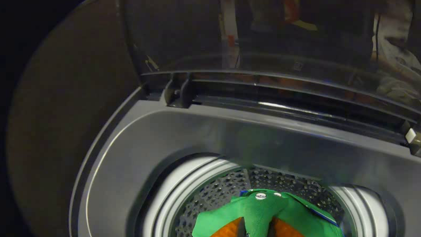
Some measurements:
farther target (the surface at (284, 226), the surface at (121, 72))	the surface at (121, 72)
viewer distance to the surface at (232, 227)	10 centimetres
the surface at (117, 81) camera depth	26 centimetres
sensor-to-surface at (281, 236) distance	8 centimetres
